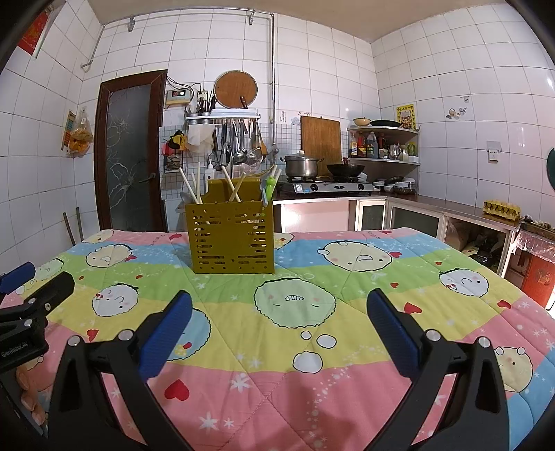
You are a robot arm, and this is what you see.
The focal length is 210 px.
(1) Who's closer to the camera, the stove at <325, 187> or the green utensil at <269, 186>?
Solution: green utensil
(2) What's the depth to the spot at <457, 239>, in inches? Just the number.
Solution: 42.0
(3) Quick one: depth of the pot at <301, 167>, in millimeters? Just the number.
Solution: 1460
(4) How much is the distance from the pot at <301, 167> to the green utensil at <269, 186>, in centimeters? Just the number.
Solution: 113.0
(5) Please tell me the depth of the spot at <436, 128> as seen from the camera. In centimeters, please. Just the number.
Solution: 143.8
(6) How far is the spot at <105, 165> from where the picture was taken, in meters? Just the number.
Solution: 1.288
